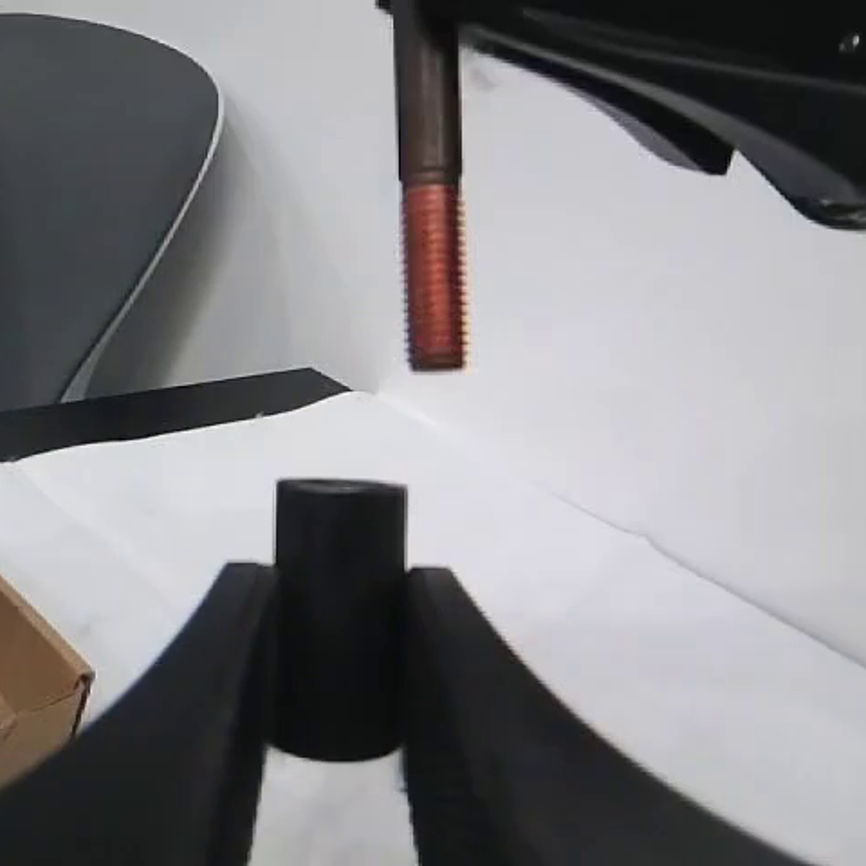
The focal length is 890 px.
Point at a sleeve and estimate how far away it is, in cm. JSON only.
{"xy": [340, 623], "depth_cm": 10.8}
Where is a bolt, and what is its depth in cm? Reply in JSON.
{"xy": [432, 217], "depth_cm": 12.5}
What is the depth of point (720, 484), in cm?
64.0
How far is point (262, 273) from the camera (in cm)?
90.4
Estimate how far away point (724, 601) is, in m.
0.619
